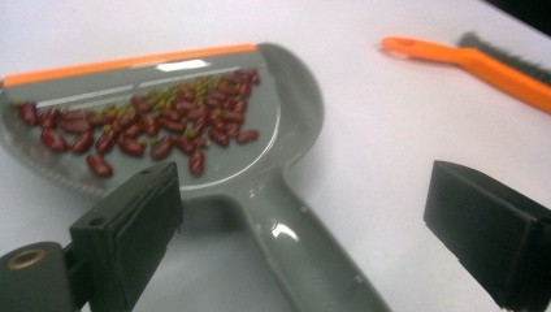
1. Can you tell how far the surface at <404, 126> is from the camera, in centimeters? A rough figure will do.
23
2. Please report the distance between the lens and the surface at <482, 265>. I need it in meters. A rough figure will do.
0.07
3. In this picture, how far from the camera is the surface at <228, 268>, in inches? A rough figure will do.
5
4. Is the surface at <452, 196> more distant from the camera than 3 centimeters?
yep
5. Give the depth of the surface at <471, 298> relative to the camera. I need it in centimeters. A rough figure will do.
15
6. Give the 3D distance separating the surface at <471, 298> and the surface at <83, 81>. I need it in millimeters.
263
